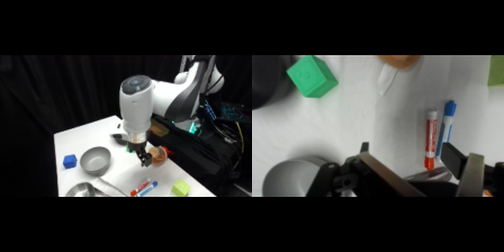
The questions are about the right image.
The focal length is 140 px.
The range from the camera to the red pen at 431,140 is 10.9 inches.
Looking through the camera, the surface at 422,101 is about 11.0 inches away.
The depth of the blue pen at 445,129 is 10.7 inches.
